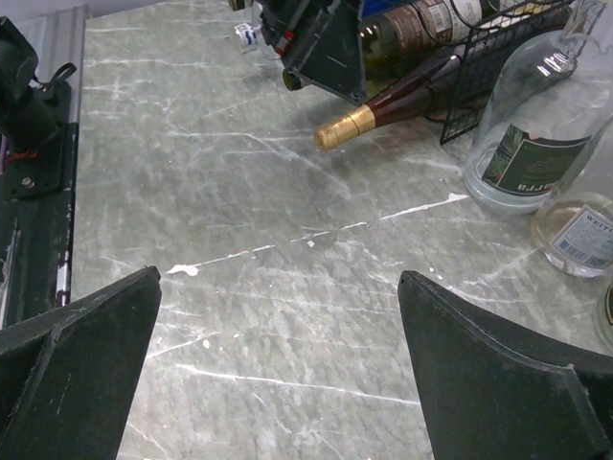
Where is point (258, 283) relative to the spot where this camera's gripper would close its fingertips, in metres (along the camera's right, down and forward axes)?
(-0.038, 0.035, 0.265)

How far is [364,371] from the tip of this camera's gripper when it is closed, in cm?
24.9

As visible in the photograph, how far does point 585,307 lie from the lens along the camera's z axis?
1.257ft

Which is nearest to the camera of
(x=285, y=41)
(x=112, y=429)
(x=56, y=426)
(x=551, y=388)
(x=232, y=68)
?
(x=551, y=388)

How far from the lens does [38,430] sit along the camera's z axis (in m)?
0.079

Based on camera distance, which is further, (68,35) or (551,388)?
(68,35)

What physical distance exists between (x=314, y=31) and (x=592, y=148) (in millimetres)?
242

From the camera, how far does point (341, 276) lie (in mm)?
412

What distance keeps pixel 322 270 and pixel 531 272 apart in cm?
20.0

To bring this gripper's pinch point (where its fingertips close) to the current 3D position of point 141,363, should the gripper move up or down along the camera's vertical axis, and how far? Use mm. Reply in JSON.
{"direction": "down", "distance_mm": 25}

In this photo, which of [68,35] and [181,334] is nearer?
[181,334]

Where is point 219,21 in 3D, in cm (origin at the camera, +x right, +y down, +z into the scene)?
(-13.6, -32.6, 64.1)

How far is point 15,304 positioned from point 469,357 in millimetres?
469

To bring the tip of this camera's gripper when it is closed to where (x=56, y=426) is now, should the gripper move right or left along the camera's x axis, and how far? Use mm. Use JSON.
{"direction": "left", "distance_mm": 42}

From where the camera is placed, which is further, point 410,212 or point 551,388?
point 410,212

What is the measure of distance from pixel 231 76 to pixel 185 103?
7.5 cm

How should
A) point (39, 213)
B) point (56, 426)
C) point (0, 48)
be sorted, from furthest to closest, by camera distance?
point (39, 213) > point (0, 48) > point (56, 426)

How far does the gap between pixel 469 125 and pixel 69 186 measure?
48.5 centimetres

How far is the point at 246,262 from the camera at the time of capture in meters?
0.427

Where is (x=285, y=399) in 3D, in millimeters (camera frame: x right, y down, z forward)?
(-18, 146, 358)

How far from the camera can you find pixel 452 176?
466 mm

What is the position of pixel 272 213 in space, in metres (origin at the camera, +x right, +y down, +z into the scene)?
(-0.038, -0.018, 0.454)

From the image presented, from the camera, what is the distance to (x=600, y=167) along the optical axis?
33.1 cm

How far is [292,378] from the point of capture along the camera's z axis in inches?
14.44

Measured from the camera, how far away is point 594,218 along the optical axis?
334mm

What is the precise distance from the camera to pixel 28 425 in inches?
2.97

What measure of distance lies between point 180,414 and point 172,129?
342 mm
